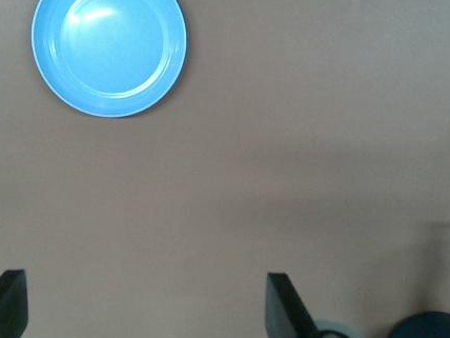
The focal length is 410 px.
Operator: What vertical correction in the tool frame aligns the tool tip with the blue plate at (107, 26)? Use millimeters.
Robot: up 156
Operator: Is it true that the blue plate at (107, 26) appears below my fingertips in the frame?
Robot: no
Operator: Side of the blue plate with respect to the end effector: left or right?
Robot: left
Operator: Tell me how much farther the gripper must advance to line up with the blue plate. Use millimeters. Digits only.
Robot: 391
